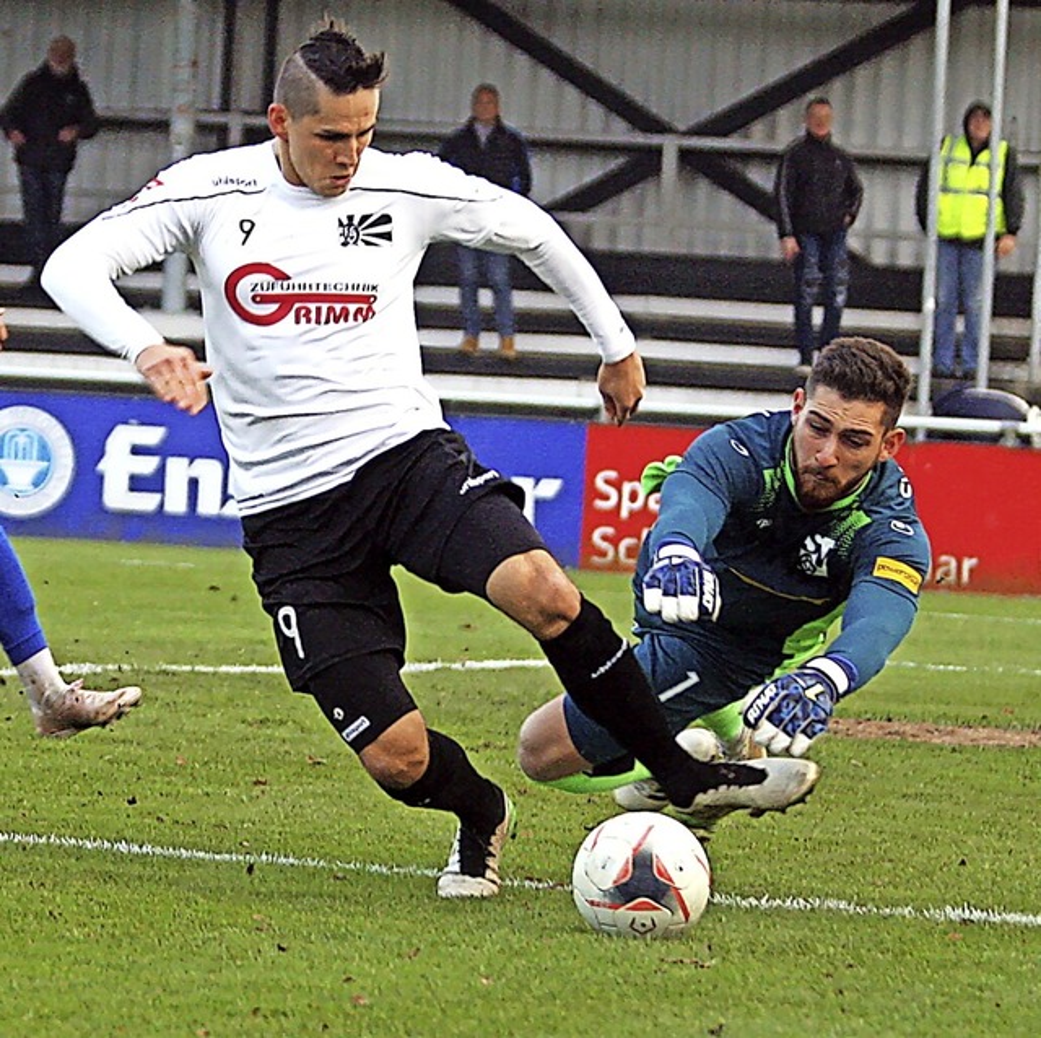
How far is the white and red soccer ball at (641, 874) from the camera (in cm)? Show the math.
Opposite edges: (571, 874), (711, 874)
Physical span ~ 32.1 cm
Span in pixels = 711 - 571 = 140 px
Focal length ~ 2280 px
Depth = focal length * physical span / span in pixels = 2280 * 32.1 / 140 = 522.8 cm
